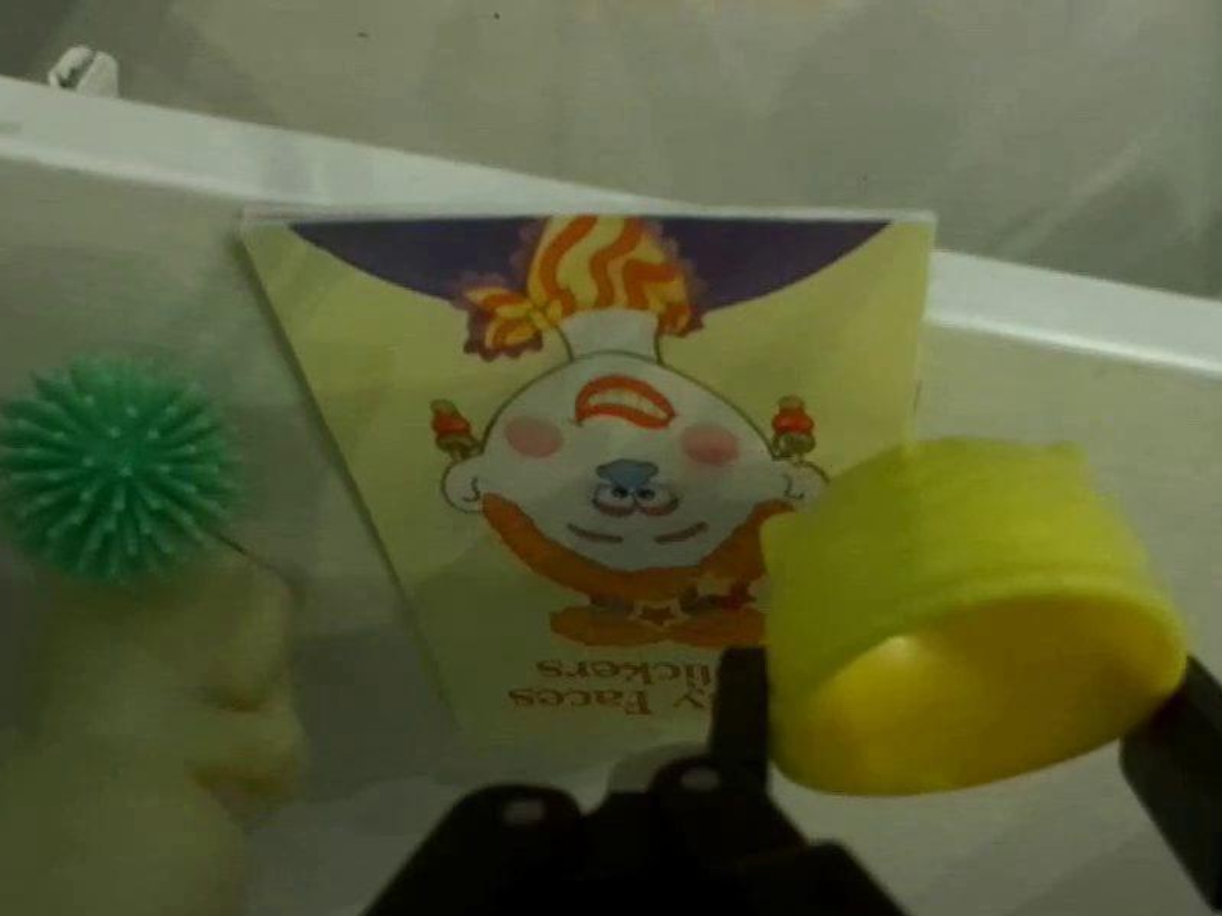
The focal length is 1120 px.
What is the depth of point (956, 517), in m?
0.135
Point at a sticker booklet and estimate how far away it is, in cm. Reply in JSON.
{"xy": [601, 458], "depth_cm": 20.0}
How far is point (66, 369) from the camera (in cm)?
19.0
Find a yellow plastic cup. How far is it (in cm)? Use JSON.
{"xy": [947, 529], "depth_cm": 13.4}
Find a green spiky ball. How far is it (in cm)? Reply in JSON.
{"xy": [115, 470], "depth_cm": 17.3}
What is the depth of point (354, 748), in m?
0.291
